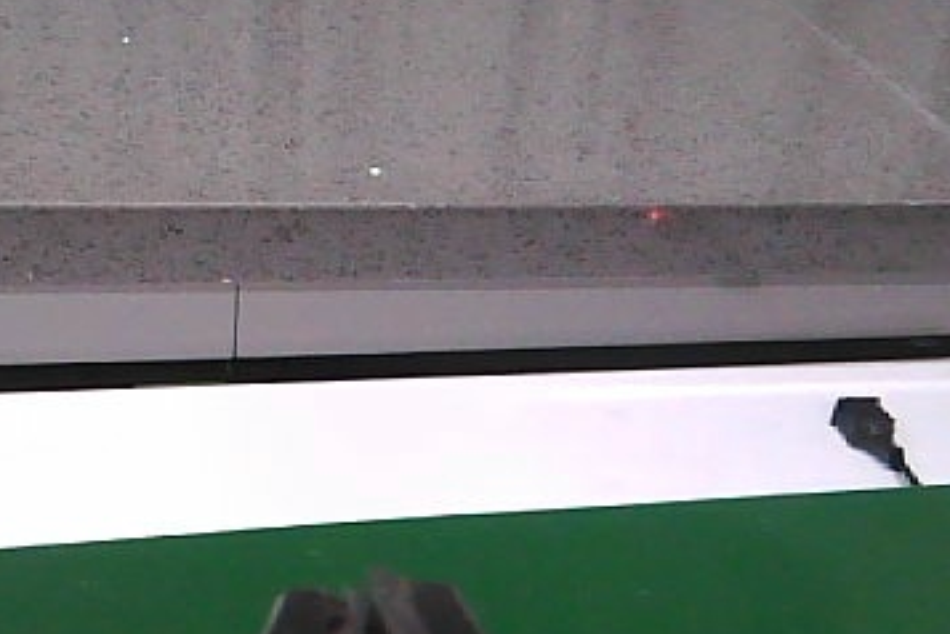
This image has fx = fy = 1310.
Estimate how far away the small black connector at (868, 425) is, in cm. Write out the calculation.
Actual span ≈ 4.8 cm
Opposite edges: (841, 398), (914, 472)
Span in pixels = √((914 - 841)² + (472 - 398)²) = 104 px
Distance = focal length · actual span / span in pixels = 1310 · 4.8 / 104 = 60.5 cm
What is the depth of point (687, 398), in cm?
64.3
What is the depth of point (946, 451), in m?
0.623
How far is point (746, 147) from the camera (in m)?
0.655
